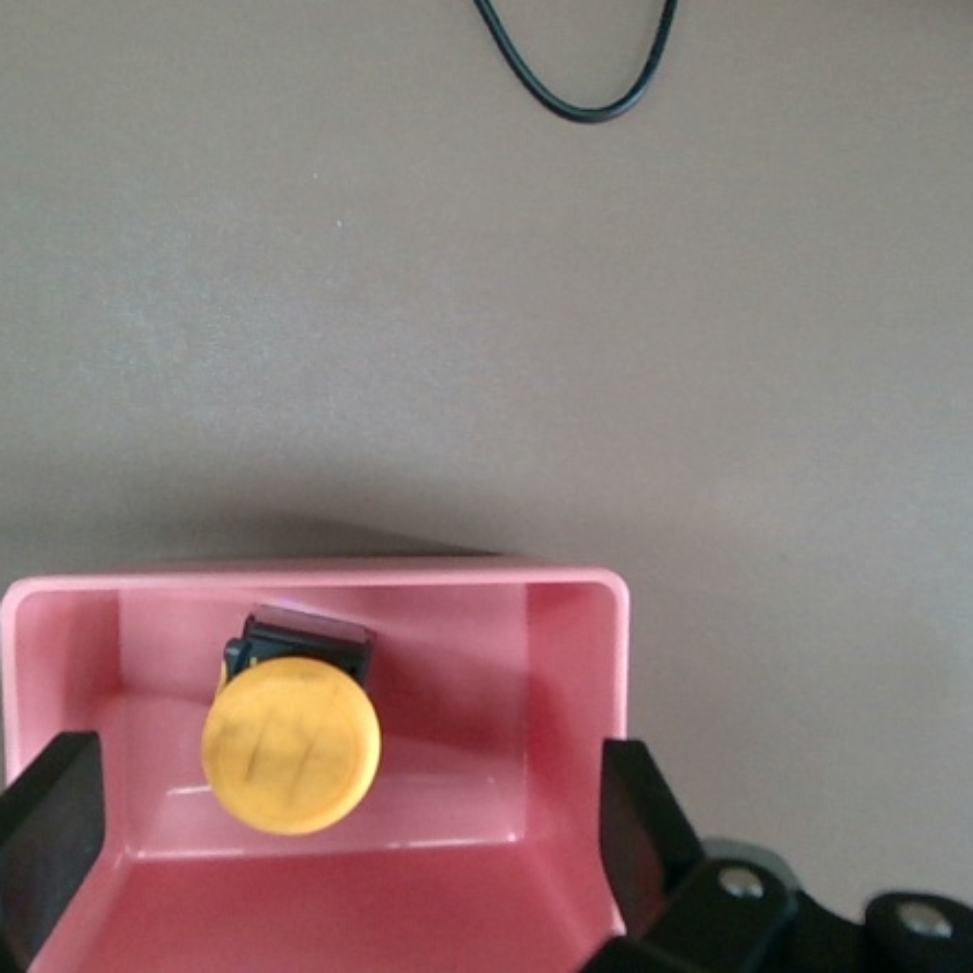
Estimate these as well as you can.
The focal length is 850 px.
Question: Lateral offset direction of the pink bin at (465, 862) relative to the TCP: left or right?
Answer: Right

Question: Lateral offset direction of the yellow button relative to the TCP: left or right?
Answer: Left

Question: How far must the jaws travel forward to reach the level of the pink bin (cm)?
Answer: 9.2 centimetres

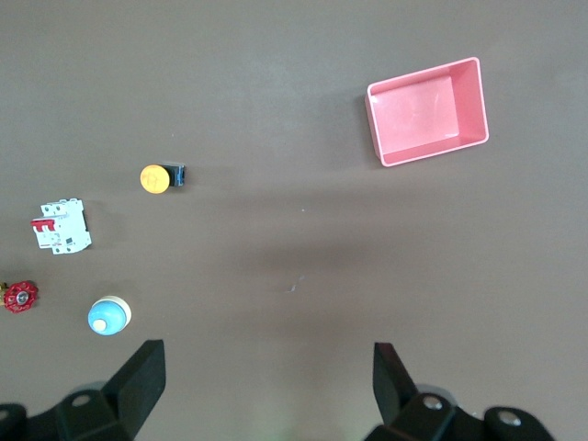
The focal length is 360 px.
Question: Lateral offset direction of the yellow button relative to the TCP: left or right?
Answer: Left

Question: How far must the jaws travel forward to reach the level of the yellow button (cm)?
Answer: 32.5 centimetres

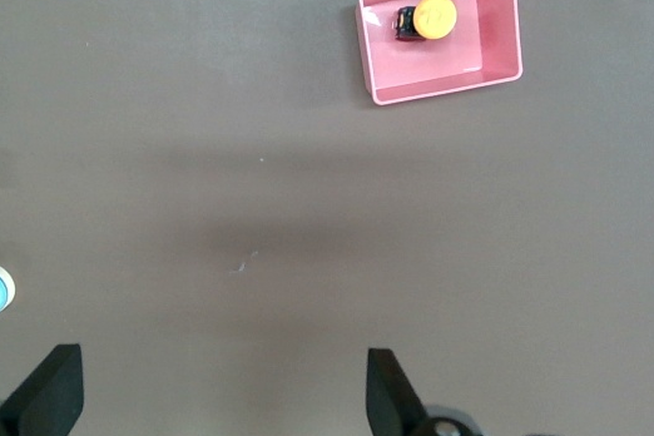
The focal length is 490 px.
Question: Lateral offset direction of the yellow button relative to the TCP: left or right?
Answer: Right

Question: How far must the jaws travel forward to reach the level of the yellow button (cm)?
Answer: 29.7 centimetres

